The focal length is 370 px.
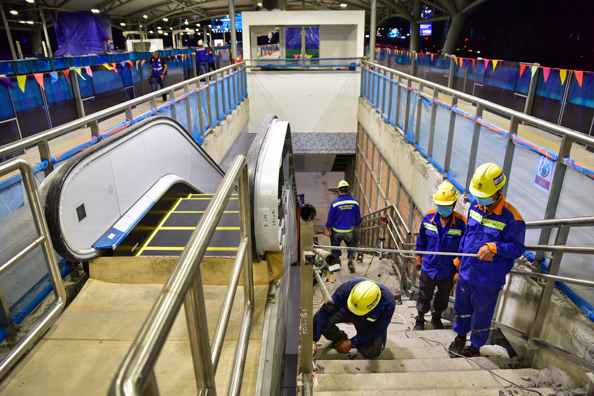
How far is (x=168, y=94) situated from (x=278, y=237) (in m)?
3.76

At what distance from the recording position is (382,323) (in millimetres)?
3826

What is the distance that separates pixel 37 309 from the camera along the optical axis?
2.32 m

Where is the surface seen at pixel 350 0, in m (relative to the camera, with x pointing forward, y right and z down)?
(25.81, 3.75, -13.88)

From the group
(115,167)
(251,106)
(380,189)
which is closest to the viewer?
(115,167)

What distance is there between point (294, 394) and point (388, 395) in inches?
44.3

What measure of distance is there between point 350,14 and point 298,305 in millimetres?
11441

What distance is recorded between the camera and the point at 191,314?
1053mm

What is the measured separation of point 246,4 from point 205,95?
22.7 metres

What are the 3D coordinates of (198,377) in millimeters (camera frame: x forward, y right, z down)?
(1134, -305, 555)

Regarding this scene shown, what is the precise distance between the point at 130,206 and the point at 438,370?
3165 mm

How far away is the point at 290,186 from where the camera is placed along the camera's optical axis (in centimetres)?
614

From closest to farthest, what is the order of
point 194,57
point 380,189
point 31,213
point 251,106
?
point 31,213
point 380,189
point 251,106
point 194,57

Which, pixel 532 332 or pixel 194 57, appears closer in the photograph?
pixel 532 332

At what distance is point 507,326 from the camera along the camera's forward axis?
11.5 ft

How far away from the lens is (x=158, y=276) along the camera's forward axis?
8.72 ft

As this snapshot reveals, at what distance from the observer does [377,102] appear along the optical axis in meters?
9.82

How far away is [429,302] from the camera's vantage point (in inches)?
169

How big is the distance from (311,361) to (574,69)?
833 inches

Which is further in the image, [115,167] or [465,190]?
[465,190]

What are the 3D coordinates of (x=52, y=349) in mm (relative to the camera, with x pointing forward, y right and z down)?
(1980, -1319, 815)

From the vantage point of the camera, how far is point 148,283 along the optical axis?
8.71ft

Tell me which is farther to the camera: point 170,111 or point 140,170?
point 170,111
